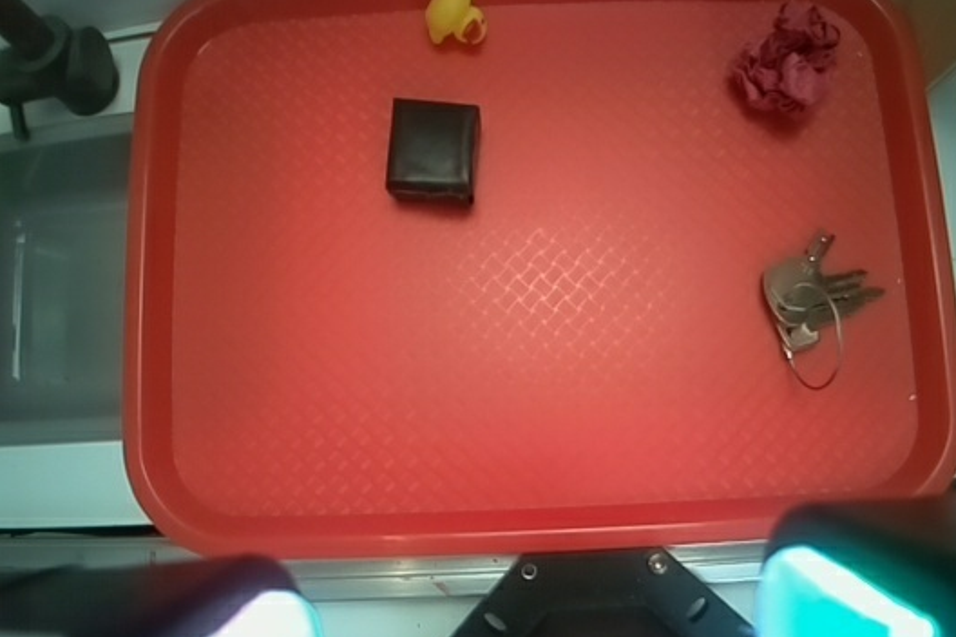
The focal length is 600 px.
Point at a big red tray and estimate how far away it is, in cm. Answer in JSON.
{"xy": [542, 429], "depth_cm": 29.5}
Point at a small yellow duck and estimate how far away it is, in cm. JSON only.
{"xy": [453, 13], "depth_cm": 29.6}
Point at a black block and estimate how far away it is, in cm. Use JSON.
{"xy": [433, 145], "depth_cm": 28.4}
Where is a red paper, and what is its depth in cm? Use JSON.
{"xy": [788, 60], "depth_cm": 27.5}
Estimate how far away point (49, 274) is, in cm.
30.6
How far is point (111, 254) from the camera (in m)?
0.307
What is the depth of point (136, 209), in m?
0.292
